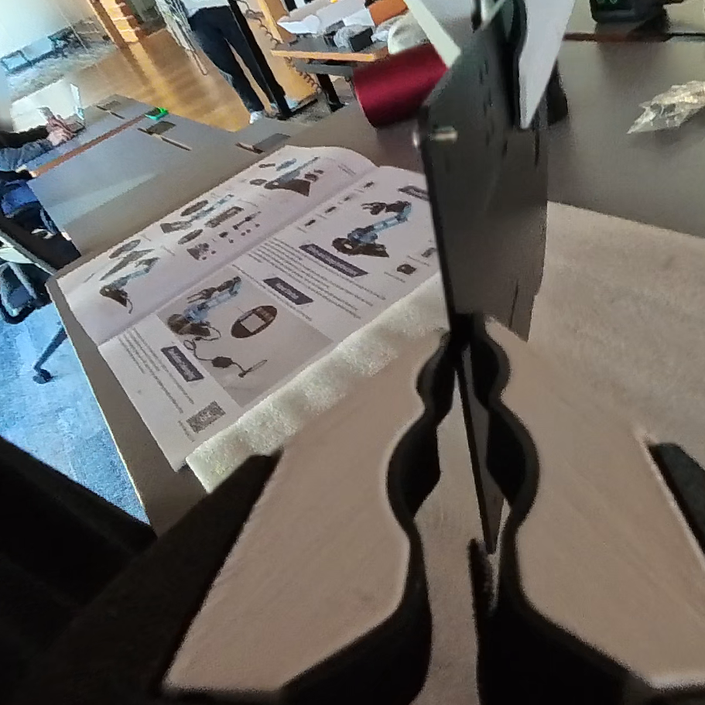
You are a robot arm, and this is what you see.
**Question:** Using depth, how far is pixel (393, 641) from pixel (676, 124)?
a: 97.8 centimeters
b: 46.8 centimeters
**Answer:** b: 46.8 centimeters

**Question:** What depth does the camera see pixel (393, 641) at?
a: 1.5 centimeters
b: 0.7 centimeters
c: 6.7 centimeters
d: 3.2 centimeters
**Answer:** c: 6.7 centimeters

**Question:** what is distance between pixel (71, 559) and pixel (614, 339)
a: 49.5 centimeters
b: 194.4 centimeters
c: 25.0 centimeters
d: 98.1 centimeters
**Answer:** c: 25.0 centimeters

